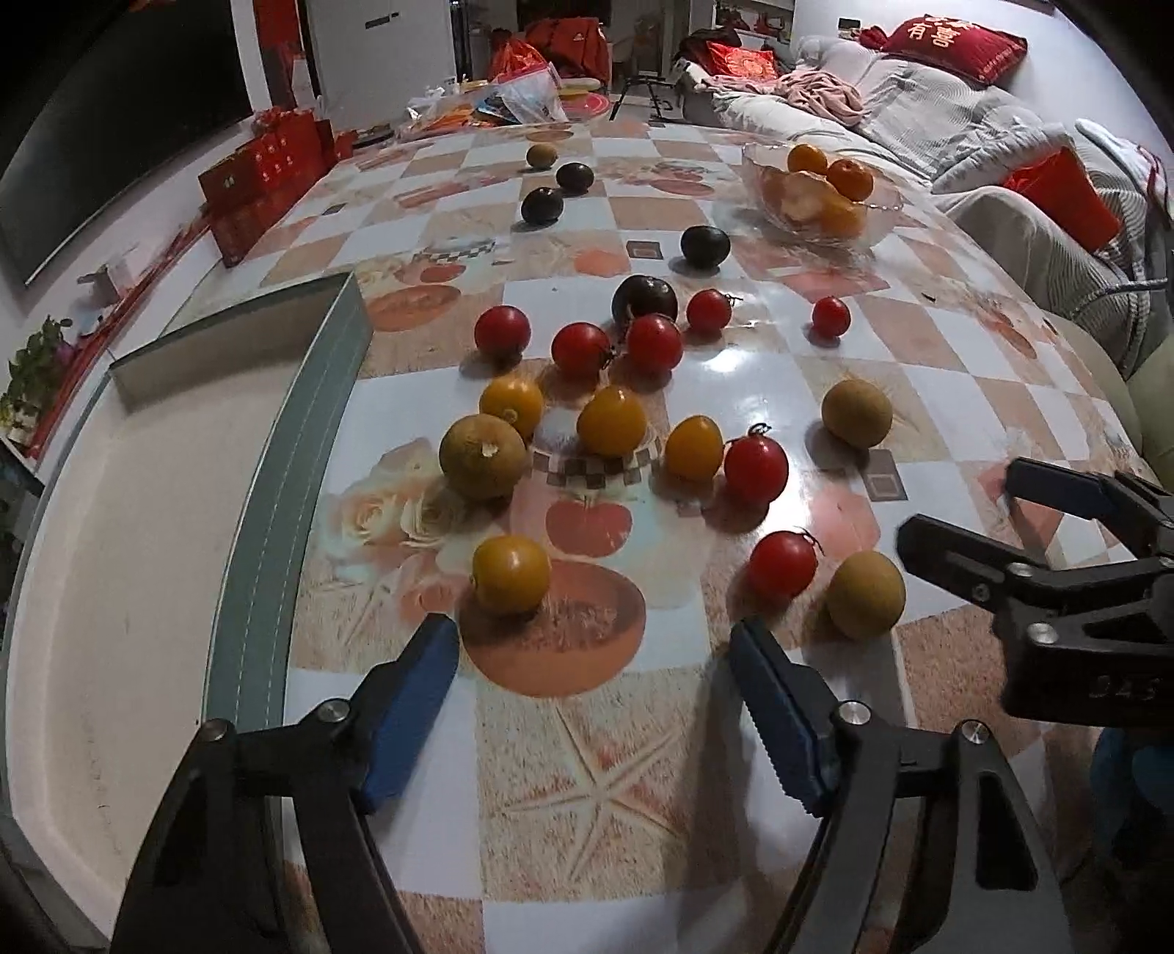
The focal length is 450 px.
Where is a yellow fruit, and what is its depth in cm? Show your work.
Position in the image: (511, 574)
Edge pixels: (507, 619), (514, 534)
Apparent size = sqrt((514 - 507)^2 + (619 - 534)^2) = 85 px
Actual size: about 2.3 cm
Distance from the camera = focal length * actual size / apparent size = 450 * 2.3 / 85 = 12.2 cm
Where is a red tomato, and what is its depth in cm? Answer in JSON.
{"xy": [781, 566], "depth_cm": 11.4}
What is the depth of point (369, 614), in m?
0.12
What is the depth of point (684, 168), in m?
0.32
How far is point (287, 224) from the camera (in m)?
0.30
